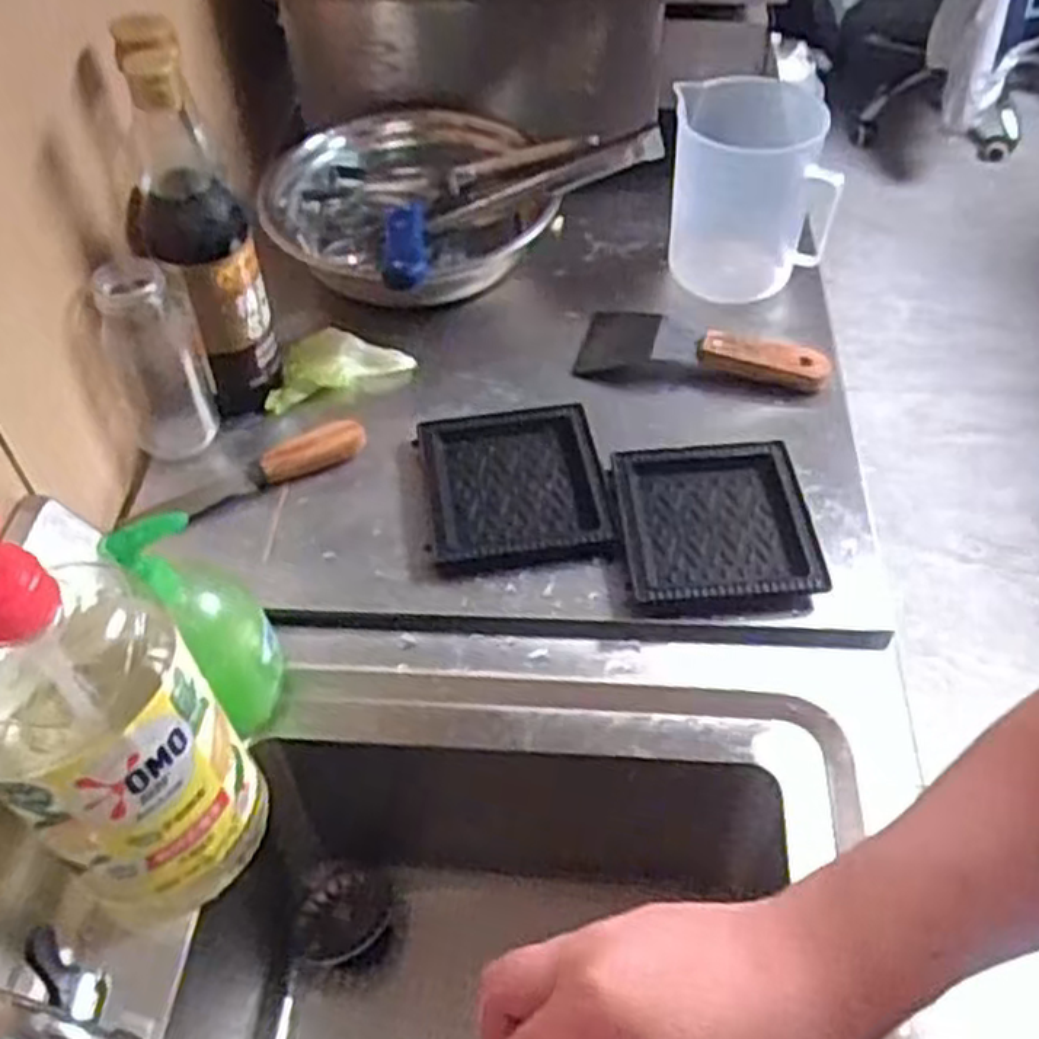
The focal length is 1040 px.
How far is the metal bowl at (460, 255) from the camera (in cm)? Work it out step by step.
Edges: (257, 204), (561, 204)
Real span: about 26.6 cm
Span in the image = 561 - 257 = 304 px
Depth = focal length * real span / span in the image = 1040 * 26.6 / 304 = 91.0 cm
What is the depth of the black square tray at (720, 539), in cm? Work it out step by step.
Edges: (619, 533), (816, 534)
Real span: about 13.6 cm
Span in the image = sqrt((816 - 619)^2 + (534 - 533)^2) = 197 px
Depth = focal length * real span / span in the image = 1040 * 13.6 / 197 = 71.8 cm
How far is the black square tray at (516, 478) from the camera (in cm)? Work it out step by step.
Edges: (427, 501), (606, 479)
Real span: about 13.0 cm
Span in the image = sqrt((606 - 427)^2 + (501 - 479)^2) = 180 px
Depth = focal length * real span / span in the image = 1040 * 13.0 / 180 = 75.1 cm
